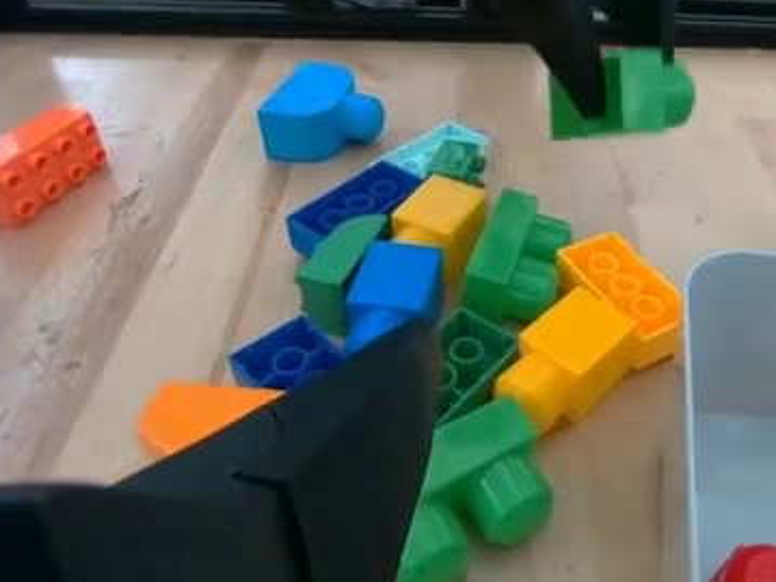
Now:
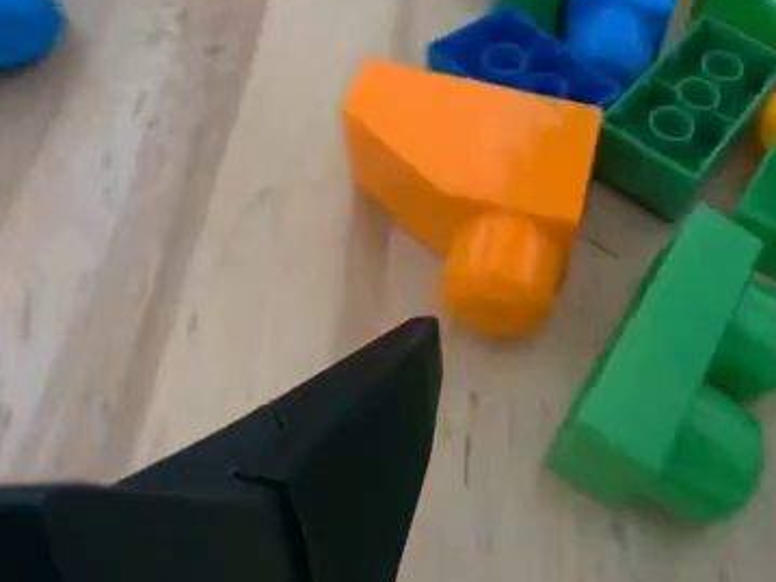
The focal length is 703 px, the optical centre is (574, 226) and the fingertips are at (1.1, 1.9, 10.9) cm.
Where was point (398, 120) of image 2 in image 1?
[177, 430]
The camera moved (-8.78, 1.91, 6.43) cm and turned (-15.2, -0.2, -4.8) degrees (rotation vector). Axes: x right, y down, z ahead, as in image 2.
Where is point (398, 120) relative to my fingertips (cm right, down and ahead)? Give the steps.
Match in image 1: (177, 430)
Lens distortion: small
Corrected for the turn = (177, 430) rotated by (15.2, 0.2, 4.8) degrees = (186, 206)
Disparity in x = 186 - 398 = -212 px
Pixels from centre = 186 - 574 = -388 px
Depth = (focal length * move right - pixels from centre * move ahead) / disparity = (703 * (-8.78) - (-388) * 6.43) / (-212) = (-6172.34 - (-2494.84)) / (-212) = -3677.5 / (-212) = 17.3 cm
Right of the camera = (x - centre x) * depth / focal length = (398 - 574) * 17.3 / 703 = -4.3 cm
Down from the camera = (y - centre y) * depth / focal length = (120 - 226) * 17.3 / 703 = -2.6 cm
From the fingertips = (right, down, depth) - fingertips = (-4.3, -2.6, 17.3) - (1.1, 1.9, 10.9) = (-5.4, -4.5, 6.4) cm
Between the fingers? no
